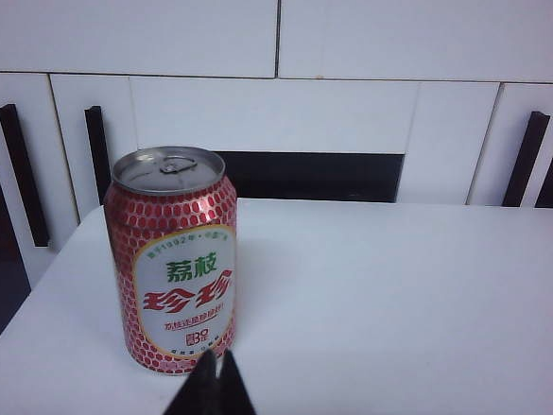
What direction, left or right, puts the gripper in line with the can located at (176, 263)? left
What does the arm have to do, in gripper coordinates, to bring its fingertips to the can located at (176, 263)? left by 3.0 cm / down by 5.0 cm / forward by 9.0 cm
